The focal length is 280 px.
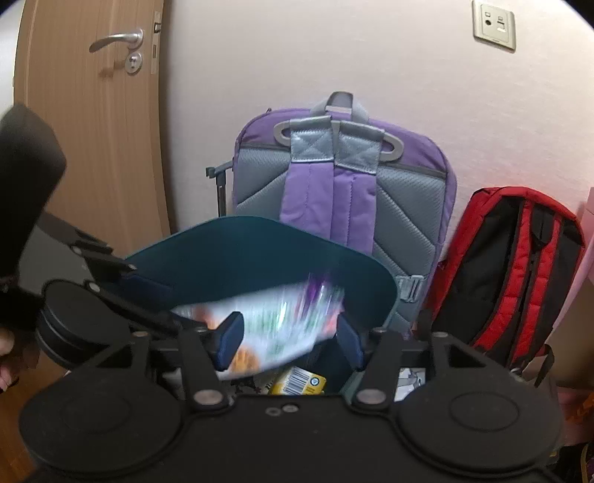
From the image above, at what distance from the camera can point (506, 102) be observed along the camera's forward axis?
31.7 cm

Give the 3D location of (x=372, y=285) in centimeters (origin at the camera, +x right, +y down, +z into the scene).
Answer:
(7.7, 3.2, 25.8)

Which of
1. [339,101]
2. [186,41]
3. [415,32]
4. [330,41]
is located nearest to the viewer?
[339,101]

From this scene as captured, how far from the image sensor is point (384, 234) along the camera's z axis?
1.061 ft

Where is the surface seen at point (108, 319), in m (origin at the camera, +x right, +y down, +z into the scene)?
(-0.086, 0.032, 0.105)

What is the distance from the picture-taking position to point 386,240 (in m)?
0.327

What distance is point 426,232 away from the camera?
31.1 cm

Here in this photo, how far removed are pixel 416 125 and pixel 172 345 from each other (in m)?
0.493

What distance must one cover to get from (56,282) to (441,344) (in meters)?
0.165

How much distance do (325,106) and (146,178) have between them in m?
0.512

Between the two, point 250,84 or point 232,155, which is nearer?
point 250,84

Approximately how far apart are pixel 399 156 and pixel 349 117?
7.1 centimetres

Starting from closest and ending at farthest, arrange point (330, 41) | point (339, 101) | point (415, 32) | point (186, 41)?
point (339, 101) → point (415, 32) → point (330, 41) → point (186, 41)

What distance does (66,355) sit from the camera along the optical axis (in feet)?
0.257

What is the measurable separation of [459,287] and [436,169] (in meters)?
0.236

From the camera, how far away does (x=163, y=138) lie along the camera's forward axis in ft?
2.138

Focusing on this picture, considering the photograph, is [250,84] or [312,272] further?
[250,84]

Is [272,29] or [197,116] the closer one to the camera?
[272,29]

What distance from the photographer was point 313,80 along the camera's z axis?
453mm

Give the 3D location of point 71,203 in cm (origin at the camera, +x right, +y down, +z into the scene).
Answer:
(-73.6, -16.1, 69.1)

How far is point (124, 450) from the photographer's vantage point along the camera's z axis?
0.034m

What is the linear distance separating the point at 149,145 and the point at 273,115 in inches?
15.95

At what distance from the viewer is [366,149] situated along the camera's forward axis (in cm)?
28.2
